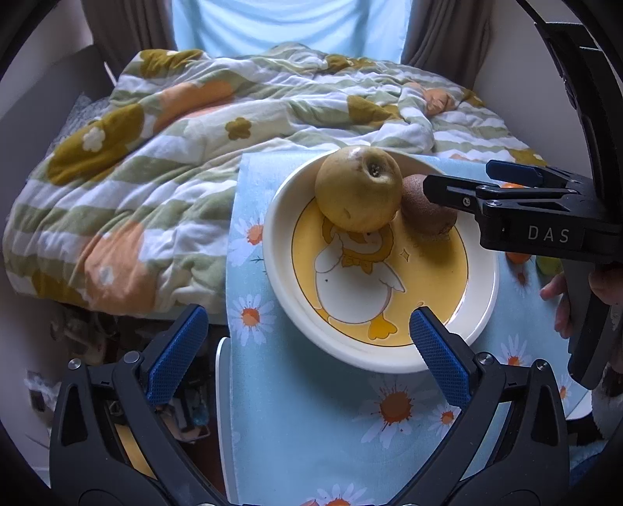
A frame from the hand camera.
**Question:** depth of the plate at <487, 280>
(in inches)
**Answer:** Around 6.2 inches

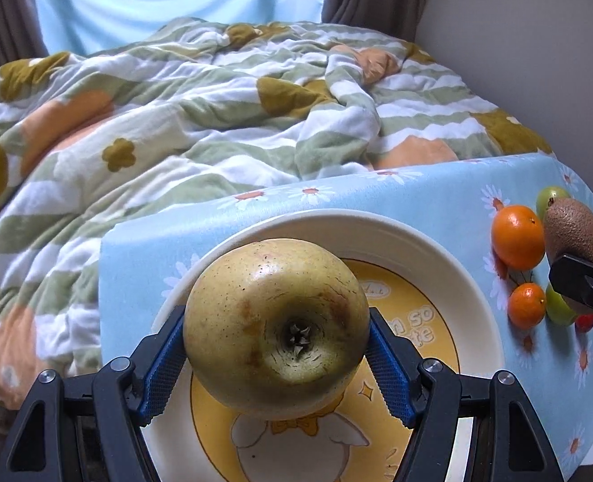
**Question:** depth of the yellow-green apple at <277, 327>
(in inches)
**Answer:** Around 2.9 inches

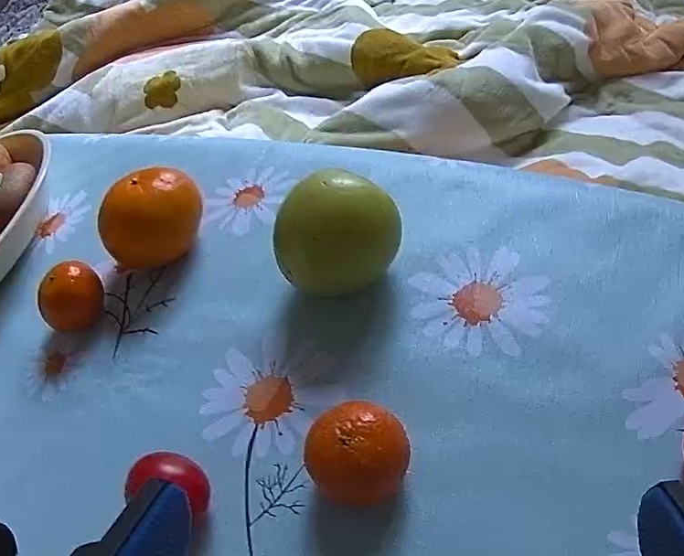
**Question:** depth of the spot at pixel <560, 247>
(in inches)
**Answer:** Around 9.7 inches

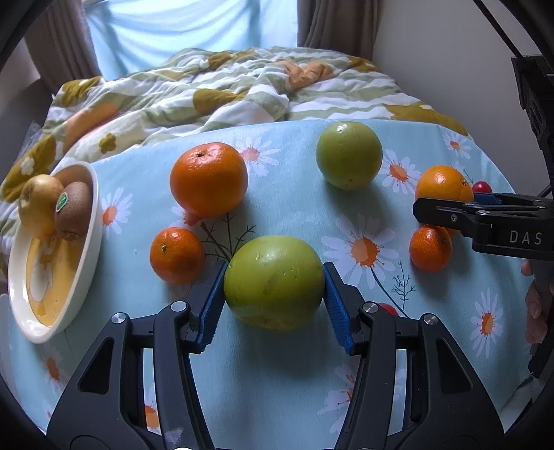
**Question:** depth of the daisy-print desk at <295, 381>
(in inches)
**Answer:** Around 3.9 inches

